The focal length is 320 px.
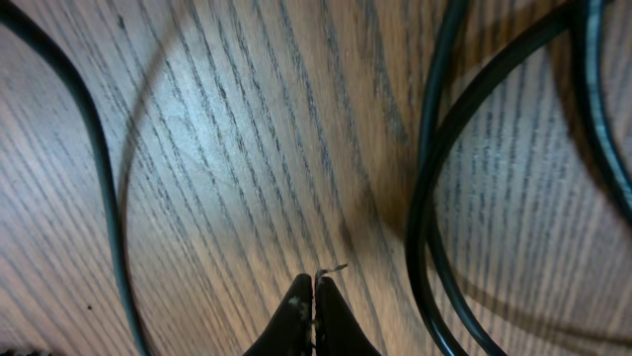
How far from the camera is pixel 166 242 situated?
0.406ft

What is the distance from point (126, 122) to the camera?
0.10 meters

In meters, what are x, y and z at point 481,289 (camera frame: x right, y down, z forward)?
(0.055, 0.037, 0.107)

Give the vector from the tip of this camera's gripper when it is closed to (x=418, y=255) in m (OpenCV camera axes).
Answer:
(0.032, -0.010, 0.002)

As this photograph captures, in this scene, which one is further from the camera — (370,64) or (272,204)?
(272,204)

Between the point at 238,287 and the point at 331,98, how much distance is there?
8.5 centimetres

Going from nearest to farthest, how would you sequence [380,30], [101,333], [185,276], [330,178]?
[380,30]
[330,178]
[185,276]
[101,333]

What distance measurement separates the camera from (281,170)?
9.9 centimetres

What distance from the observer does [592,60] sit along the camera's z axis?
0.07 metres

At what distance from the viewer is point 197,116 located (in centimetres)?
9.6

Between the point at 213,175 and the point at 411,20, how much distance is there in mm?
73

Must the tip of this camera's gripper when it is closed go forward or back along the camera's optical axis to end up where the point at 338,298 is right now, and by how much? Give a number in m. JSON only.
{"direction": "back", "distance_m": 0.018}

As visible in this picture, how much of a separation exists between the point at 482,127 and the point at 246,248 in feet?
0.28

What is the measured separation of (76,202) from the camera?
0.401 ft

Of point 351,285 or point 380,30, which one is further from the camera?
point 351,285

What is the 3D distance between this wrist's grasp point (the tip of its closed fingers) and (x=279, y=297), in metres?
0.04

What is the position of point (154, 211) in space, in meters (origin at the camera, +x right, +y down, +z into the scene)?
(-0.060, 0.012, 0.117)

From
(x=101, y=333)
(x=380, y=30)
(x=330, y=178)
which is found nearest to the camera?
(x=380, y=30)

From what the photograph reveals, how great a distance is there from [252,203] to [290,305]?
43 mm

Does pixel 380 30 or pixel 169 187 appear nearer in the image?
pixel 380 30

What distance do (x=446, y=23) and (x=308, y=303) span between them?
0.240 feet

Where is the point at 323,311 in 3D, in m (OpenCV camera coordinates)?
(0.001, 0.029, 0.071)

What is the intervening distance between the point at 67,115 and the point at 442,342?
0.480 ft

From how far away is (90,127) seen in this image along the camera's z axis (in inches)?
3.60

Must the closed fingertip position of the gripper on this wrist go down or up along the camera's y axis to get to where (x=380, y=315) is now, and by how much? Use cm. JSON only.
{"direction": "down", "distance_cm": 1.8}

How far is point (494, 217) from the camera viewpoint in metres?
0.09

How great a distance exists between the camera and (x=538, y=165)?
0.277 feet
